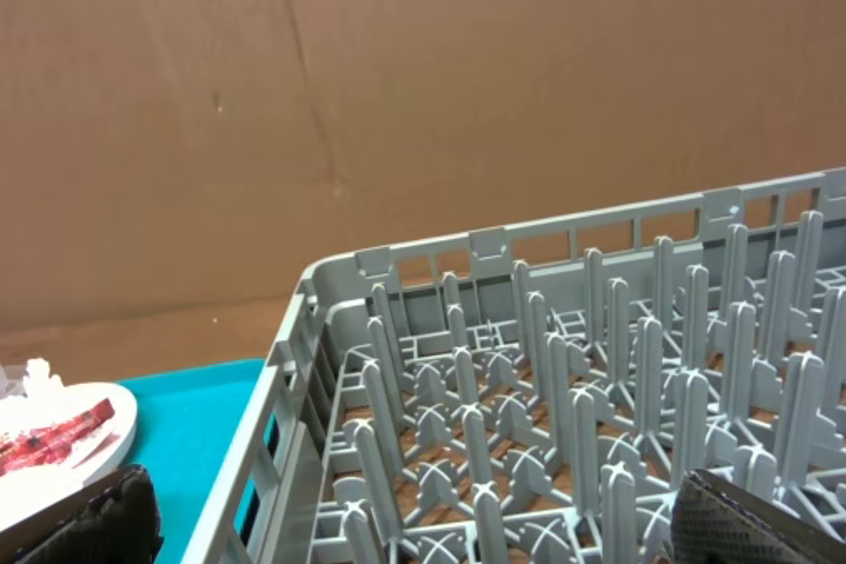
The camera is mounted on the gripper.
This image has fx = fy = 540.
Operator: What is the lateral distance, with direction, from the gripper tips to the teal tray @ (192, 399)? (Unit: millimetres)
Robot: 200 left
Operator: how far till the fingertips are even with the teal tray @ (192, 399)
(Unit: millimetres)
Robot: 330
